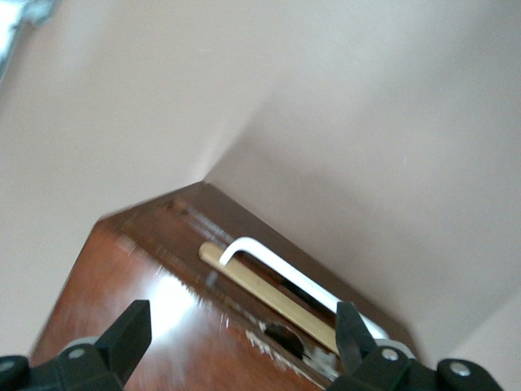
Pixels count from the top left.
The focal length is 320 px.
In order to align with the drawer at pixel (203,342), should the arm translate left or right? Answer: Left.
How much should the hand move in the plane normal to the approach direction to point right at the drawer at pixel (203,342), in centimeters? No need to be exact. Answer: You'd move 3 cm to the left and 5 cm down.
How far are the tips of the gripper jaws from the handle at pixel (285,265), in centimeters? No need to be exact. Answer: My estimate: 11 cm.
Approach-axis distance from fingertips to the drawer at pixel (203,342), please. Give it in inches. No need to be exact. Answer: 3 in more.
